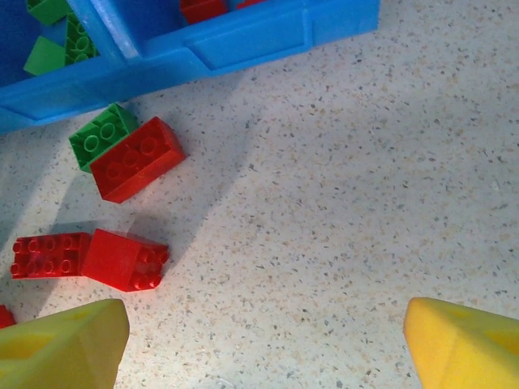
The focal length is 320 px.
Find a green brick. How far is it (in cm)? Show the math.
Location: (116, 123)
Edge pixels: (76, 158), (126, 111)
Size in pixels = sqrt((126 - 76)**2 + (158 - 111)**2) = 69 px
True size ~ 5.2 cm
Distance from the camera = focal length * true size / size in pixels = 320 * 5.2 / 69 = 24.1 cm
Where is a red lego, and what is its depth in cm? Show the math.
Location: (150, 151)
Edge pixels: (121, 141), (150, 182)
Size in pixels = sqrt((150 - 121)**2 + (182 - 141)**2) = 50 px
True size ~ 3.6 cm
Distance from the camera = focal length * true size / size in pixels = 320 * 3.6 / 50 = 23.0 cm
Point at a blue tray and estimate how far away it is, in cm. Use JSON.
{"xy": [147, 44], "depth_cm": 19.6}
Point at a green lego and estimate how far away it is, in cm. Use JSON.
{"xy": [45, 58], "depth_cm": 26.0}
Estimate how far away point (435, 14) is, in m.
0.206
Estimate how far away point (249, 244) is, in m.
0.211
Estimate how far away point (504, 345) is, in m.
0.070
